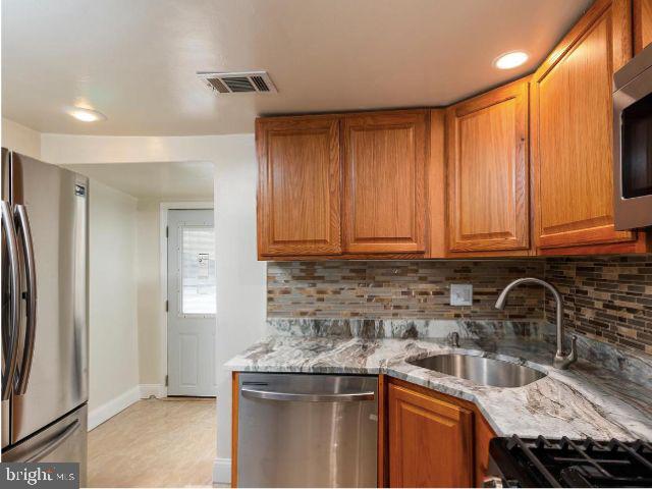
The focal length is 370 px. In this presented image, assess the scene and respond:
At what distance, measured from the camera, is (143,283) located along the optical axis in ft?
12.9

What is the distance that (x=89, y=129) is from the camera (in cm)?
235

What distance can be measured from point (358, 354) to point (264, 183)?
1.07 meters

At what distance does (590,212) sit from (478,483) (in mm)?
1015

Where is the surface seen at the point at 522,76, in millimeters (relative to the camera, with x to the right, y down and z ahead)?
(894, -764, 1698)

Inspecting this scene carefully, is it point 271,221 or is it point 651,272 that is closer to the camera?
point 651,272

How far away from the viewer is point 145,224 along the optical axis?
3.94 metres

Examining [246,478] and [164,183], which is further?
[164,183]

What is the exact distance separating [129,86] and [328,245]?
49.2 inches

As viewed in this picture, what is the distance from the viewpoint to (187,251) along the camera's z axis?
12.8 feet

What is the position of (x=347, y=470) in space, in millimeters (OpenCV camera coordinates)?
(100, 1029, 1698)

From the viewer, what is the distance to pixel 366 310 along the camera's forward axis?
237cm

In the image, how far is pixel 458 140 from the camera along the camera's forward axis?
1.94m

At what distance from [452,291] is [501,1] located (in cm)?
155

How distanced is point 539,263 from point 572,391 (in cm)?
109

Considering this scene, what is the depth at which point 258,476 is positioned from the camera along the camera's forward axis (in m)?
1.76

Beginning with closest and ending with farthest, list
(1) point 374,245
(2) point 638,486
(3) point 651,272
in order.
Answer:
(2) point 638,486, (3) point 651,272, (1) point 374,245

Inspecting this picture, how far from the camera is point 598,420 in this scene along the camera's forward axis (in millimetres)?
1105

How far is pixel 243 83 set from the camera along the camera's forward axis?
176 cm

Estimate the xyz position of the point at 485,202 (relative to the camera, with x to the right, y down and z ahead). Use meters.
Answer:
(0.78, -0.21, 1.82)

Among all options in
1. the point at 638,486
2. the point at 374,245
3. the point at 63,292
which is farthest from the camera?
the point at 374,245

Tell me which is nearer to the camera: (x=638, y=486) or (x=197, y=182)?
(x=638, y=486)

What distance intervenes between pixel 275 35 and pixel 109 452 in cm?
299
